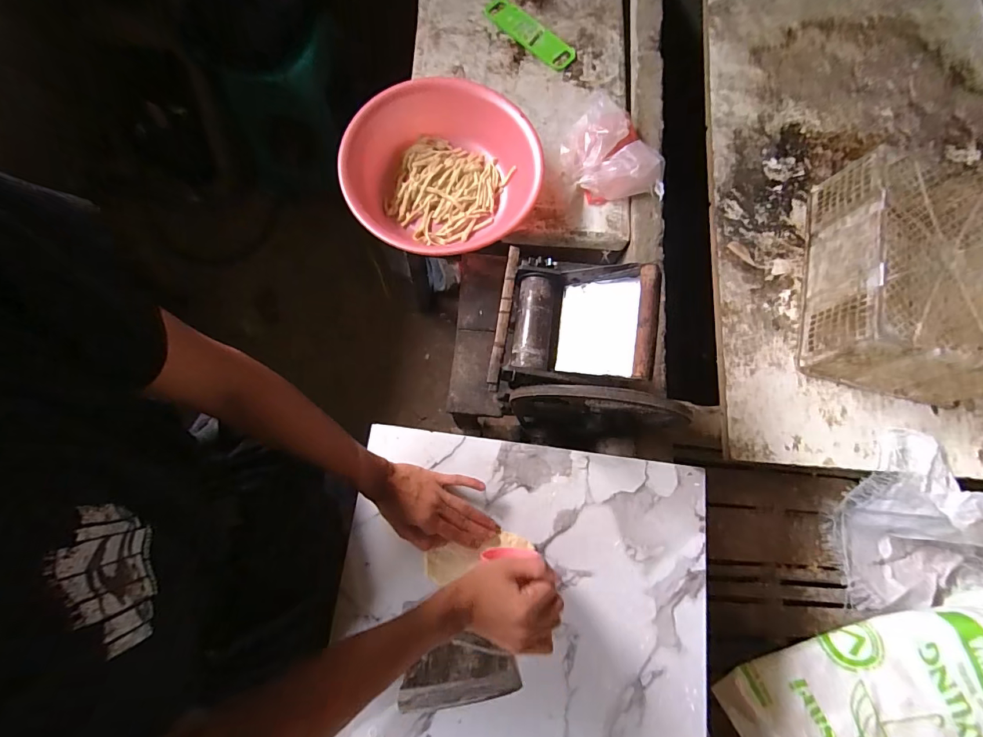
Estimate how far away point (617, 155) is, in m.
0.97
